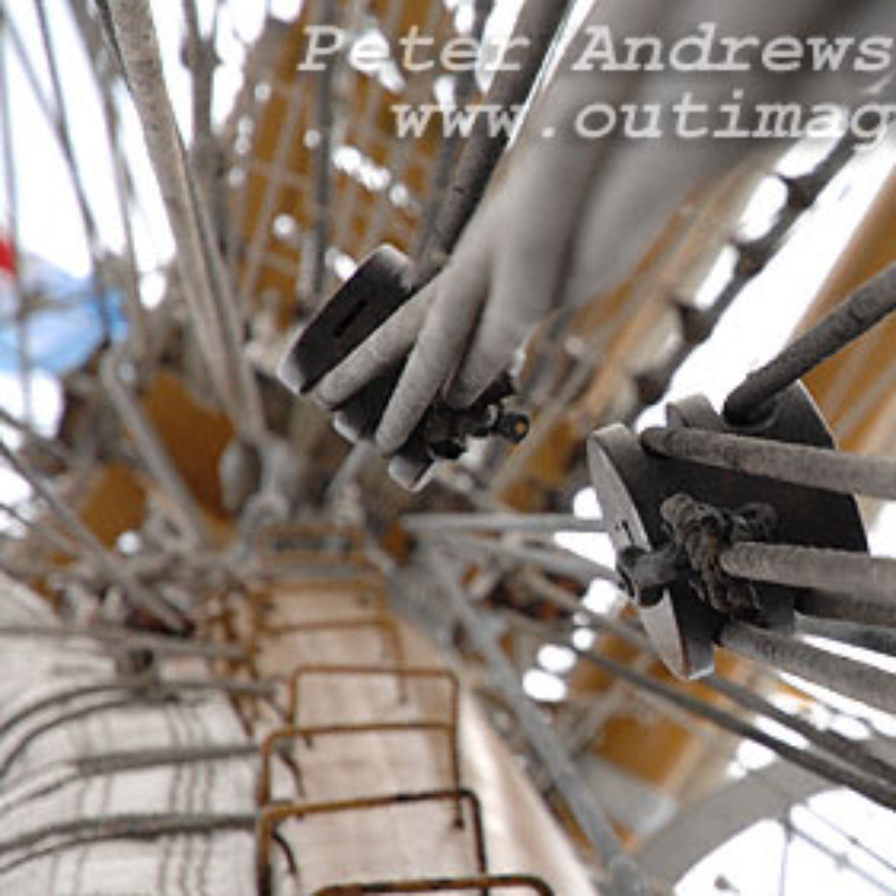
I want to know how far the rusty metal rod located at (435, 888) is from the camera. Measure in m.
3.81

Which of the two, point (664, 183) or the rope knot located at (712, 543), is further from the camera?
rope knot located at (712, 543)

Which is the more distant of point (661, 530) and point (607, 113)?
point (661, 530)

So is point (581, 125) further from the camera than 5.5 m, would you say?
no

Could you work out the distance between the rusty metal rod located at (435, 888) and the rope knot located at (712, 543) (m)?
0.84

